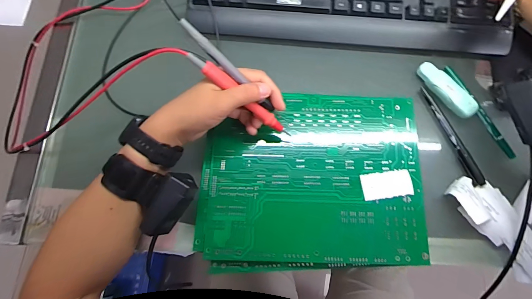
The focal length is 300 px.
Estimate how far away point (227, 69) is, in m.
0.298
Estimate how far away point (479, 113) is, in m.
0.376
